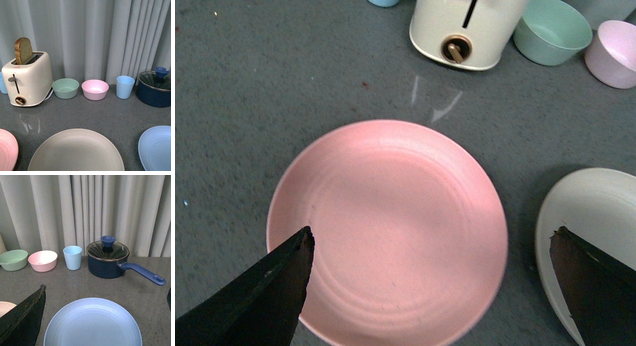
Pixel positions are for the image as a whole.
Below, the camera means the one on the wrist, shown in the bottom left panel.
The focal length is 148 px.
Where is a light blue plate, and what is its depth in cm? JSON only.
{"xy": [93, 323], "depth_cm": 38.5}
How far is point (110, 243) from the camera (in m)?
0.543
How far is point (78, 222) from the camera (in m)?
0.621
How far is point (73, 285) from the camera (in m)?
0.529
